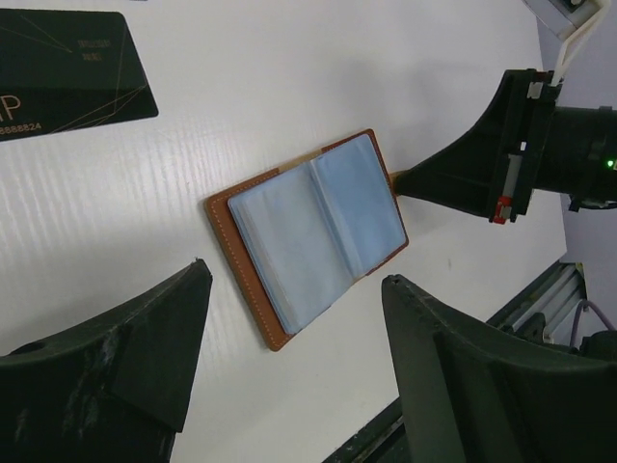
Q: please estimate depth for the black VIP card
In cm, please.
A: 17.5 centimetres
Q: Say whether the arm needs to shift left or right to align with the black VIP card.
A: left
